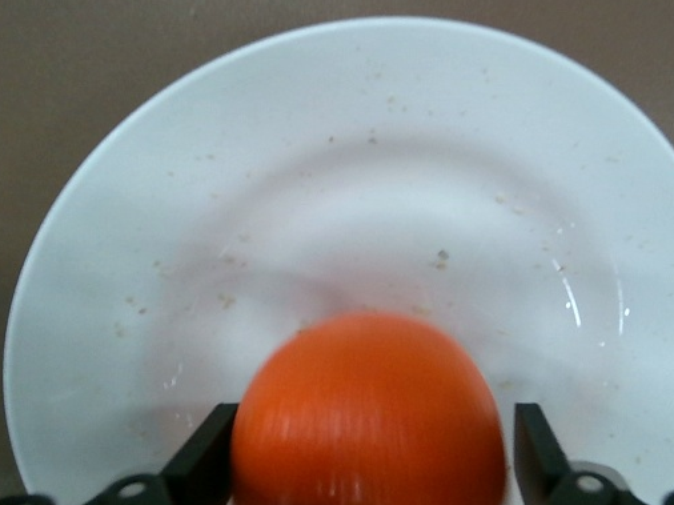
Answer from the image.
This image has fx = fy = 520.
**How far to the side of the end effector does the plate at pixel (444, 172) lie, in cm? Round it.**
Estimate: 2 cm right.

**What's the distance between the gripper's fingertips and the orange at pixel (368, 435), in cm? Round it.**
That's about 5 cm.

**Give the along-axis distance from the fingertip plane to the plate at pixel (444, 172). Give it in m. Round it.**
0.01 m along the approach axis.

